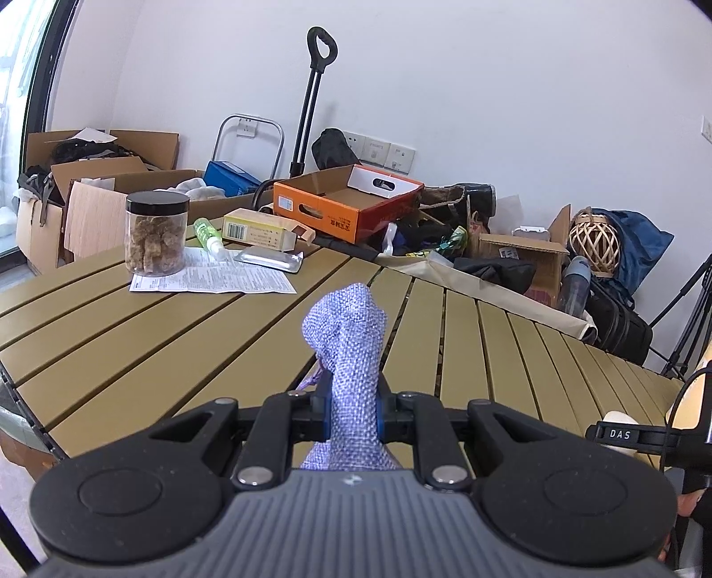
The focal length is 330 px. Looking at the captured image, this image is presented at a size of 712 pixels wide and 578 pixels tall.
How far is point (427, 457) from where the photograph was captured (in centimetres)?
6.6

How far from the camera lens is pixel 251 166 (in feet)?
3.831

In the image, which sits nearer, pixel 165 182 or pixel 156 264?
pixel 156 264

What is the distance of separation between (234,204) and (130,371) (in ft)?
2.194

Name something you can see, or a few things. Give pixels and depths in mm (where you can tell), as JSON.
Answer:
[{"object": "printed sheet", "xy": [209, 278], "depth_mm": 389}, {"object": "foil pack", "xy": [269, 260], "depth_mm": 469}, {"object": "green bottle", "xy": [208, 233], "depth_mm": 465}, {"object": "yellow box", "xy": [260, 229], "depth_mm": 516}, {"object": "purple woven cloth bag", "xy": [349, 338], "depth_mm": 136}, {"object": "puck", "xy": [619, 418]}]

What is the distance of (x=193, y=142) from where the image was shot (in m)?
1.181

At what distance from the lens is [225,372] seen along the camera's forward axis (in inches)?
9.94

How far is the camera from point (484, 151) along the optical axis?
3.142 ft

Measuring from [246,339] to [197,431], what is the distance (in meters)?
0.233

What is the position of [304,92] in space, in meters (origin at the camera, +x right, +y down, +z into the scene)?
(-0.180, -0.740, 1.026)

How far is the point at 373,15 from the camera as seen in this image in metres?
0.860

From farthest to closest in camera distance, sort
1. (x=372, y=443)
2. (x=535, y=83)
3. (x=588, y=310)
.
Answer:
(x=535, y=83) > (x=588, y=310) > (x=372, y=443)

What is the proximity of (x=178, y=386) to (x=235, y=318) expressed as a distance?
118 mm

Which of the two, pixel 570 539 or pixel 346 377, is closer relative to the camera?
pixel 570 539

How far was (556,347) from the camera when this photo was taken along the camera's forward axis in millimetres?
472

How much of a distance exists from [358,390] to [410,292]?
0.415 metres

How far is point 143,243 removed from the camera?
341 mm

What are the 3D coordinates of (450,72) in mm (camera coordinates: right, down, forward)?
(319, -751, 888)
